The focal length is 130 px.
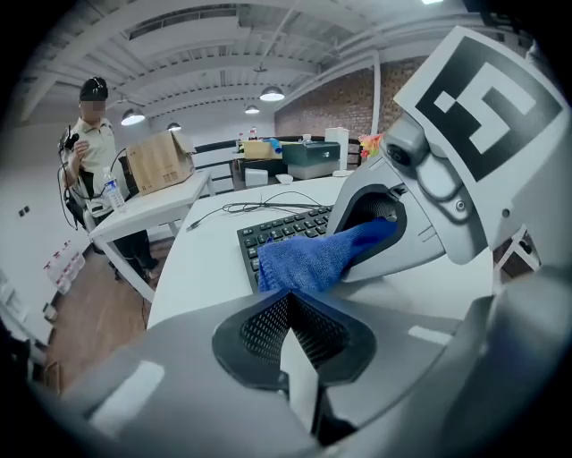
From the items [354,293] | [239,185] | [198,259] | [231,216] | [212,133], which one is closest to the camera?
[354,293]

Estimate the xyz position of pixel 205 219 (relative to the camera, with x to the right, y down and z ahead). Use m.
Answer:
(-0.195, -0.016, 0.288)

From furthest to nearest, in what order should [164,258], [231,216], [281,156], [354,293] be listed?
[164,258], [281,156], [231,216], [354,293]

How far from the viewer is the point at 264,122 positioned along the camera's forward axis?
4.583m

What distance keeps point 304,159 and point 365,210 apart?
1.356ft

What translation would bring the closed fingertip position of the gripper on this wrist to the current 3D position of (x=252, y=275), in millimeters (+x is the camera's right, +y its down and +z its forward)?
(-48, 3, 34)

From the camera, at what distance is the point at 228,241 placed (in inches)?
8.85

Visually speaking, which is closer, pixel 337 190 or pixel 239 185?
pixel 337 190

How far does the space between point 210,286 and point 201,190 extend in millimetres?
621

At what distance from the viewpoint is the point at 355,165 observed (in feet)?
7.060

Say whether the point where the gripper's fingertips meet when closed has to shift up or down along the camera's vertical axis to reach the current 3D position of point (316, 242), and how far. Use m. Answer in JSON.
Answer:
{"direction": "up", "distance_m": 0.039}

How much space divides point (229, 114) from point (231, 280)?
5803 mm

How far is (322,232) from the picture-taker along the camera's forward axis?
0.199 m

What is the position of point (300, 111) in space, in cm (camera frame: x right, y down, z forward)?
(37.9, -340.1, 327.2)

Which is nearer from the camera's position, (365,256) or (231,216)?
(365,256)

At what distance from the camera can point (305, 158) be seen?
1.520 feet

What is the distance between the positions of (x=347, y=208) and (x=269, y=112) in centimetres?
623.5

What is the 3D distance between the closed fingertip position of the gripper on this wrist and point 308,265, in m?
0.023

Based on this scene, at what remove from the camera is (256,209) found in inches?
12.43

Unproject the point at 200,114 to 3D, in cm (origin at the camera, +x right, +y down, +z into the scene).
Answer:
(-297.7, -380.4, 333.4)

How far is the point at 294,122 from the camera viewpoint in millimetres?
3745

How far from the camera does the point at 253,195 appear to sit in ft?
1.293

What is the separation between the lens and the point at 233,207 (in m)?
0.330

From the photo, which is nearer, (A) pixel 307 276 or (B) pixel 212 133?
(A) pixel 307 276

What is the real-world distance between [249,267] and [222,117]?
5.749 meters

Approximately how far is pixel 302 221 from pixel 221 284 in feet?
0.499

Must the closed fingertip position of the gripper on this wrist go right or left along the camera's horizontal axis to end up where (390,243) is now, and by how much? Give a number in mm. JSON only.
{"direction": "right", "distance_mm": 68}
